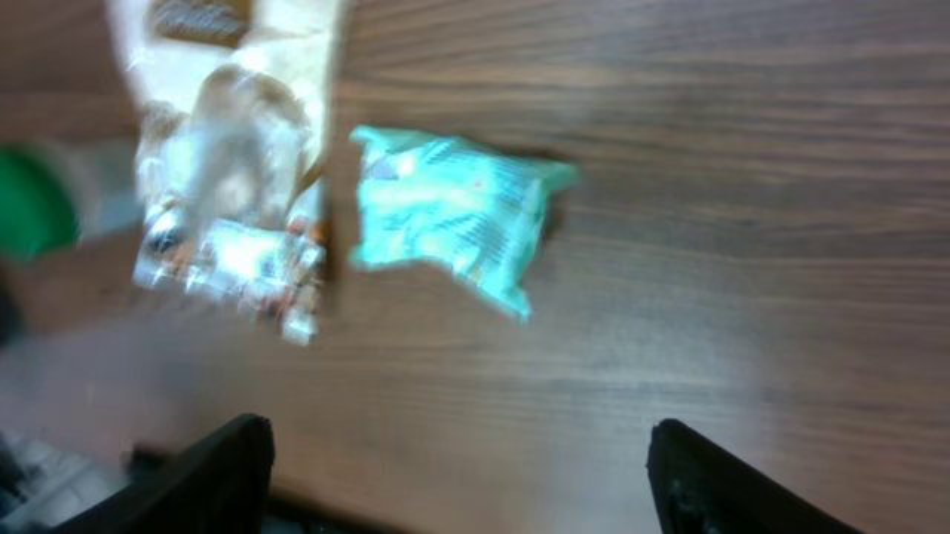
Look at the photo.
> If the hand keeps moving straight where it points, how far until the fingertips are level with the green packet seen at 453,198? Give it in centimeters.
Still 16.2 centimeters.
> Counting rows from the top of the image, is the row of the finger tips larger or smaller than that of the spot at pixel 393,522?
The row number is smaller for the finger tips.
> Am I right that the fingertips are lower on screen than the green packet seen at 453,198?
Yes.
